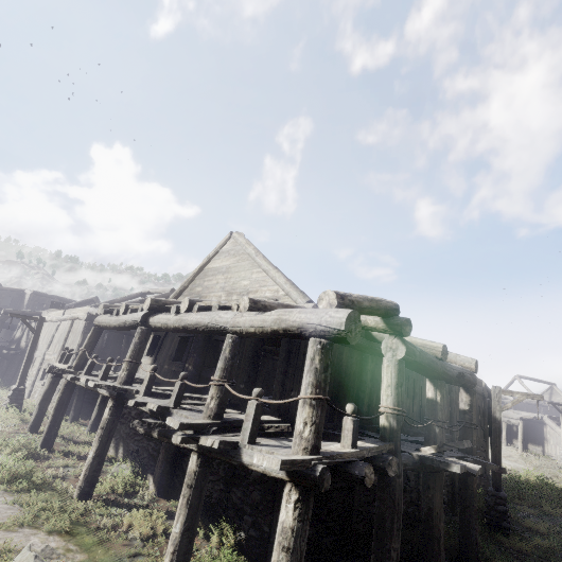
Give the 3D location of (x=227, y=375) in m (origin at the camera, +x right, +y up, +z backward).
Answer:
(-1.09, -1.97, -6.86)

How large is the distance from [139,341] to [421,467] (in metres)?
7.90

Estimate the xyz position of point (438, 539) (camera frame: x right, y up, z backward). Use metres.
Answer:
(3.36, -5.55, -7.10)

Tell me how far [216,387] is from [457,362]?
7.59 m

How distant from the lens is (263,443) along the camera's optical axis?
5822 mm

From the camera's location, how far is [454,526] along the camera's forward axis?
11098mm

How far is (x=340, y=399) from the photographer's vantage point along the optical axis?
9.02 meters

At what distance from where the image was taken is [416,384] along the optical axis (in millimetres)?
12206

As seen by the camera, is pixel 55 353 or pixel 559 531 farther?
pixel 55 353

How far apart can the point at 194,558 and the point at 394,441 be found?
4.82m

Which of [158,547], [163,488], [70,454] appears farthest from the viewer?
[70,454]

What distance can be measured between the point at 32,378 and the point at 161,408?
64.8 ft

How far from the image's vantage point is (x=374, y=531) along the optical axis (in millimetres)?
5873

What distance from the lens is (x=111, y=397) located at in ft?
30.0

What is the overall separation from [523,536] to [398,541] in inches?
350

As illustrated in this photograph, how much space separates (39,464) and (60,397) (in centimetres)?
254

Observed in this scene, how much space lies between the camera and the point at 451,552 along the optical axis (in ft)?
29.2

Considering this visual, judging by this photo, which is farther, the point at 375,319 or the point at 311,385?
the point at 375,319

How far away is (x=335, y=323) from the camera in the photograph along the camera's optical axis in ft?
17.8

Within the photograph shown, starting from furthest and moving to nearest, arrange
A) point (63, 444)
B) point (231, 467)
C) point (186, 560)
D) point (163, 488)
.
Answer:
1. point (63, 444)
2. point (163, 488)
3. point (231, 467)
4. point (186, 560)

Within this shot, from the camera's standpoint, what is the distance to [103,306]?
13.3 m

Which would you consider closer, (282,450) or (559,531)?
(282,450)

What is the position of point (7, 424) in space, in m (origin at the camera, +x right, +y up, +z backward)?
(-11.29, -6.01, -13.66)
